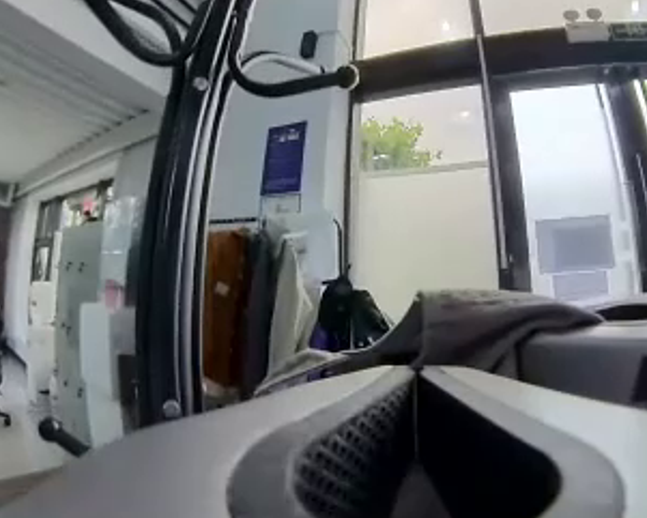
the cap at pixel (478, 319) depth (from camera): 0.1 meters
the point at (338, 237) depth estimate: 1.6 meters
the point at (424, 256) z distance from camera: 1.8 meters
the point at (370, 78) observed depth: 2.0 meters
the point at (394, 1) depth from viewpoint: 2.1 meters
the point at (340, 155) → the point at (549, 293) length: 1.4 meters
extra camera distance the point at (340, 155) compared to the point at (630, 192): 0.8 meters
